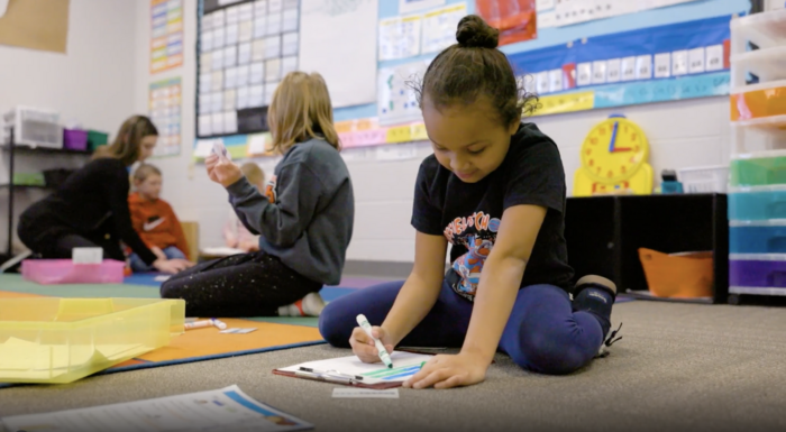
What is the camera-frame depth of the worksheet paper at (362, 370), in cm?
111.5
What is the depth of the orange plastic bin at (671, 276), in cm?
257.6
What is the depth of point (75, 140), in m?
4.504
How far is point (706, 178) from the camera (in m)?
2.570
